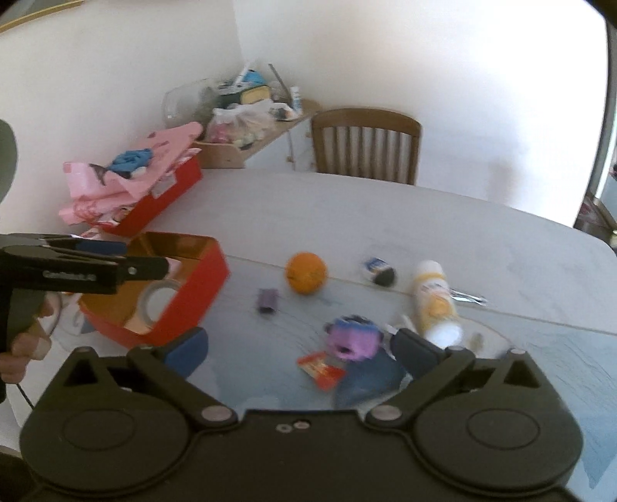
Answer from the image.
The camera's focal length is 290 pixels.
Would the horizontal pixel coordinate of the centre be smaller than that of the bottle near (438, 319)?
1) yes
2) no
1
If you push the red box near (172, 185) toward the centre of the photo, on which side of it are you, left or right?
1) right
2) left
2
